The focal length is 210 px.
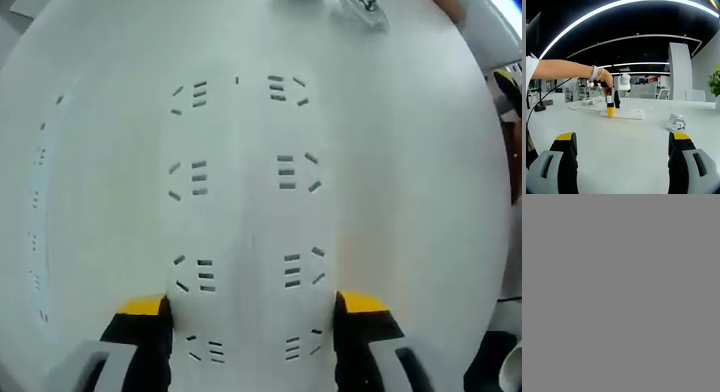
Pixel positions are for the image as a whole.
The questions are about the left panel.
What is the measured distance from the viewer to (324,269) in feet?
0.296

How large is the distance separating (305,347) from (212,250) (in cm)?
6.8

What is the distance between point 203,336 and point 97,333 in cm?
11.8

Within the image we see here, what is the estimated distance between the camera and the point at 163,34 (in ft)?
0.426

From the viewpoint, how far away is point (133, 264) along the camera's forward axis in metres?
0.112

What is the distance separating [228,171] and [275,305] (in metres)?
0.060

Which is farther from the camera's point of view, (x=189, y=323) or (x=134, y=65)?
(x=134, y=65)

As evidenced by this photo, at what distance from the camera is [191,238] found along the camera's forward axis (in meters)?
0.086

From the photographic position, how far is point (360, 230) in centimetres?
12.2

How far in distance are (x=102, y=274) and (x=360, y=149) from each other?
0.197 m

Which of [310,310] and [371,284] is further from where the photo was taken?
[371,284]

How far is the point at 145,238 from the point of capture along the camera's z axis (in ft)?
0.375

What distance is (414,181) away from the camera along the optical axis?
127mm

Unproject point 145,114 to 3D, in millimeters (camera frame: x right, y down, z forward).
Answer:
(-79, -57, 122)

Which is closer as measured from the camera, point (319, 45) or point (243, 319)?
point (243, 319)

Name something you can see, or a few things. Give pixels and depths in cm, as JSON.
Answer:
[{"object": "white power strip", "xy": [243, 217], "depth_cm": 8.4}]

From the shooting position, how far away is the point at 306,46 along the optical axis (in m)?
0.133

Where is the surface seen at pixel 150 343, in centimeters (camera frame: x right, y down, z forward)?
(-4.2, 5.8, 5.9)
